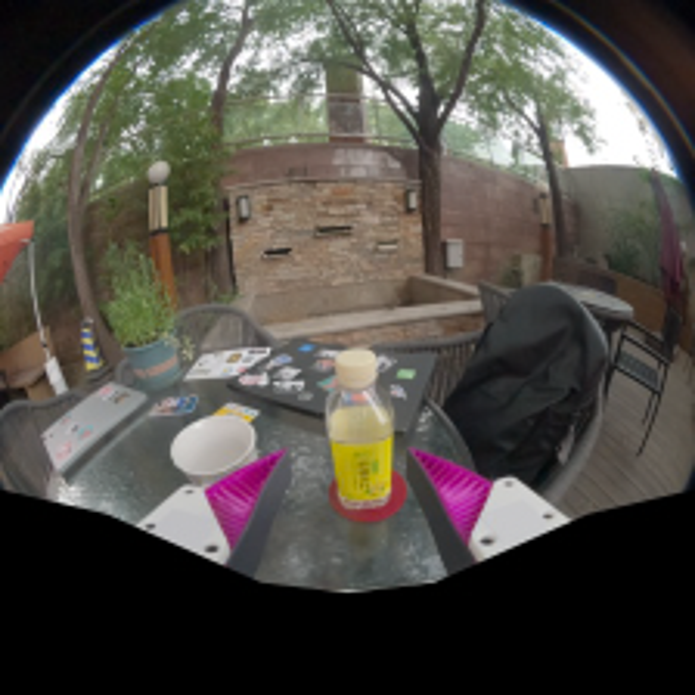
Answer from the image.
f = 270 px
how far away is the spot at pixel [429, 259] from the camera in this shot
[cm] Approximately 340.2 centimeters
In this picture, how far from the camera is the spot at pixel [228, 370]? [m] Approximately 0.484 meters
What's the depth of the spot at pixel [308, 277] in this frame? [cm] Approximately 322.2 centimeters
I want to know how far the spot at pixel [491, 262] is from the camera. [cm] Approximately 359.2 centimeters
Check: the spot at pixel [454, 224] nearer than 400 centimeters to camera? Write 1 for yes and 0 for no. 1
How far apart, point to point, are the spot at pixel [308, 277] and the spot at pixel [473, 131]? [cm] Approximately 342.7 centimeters
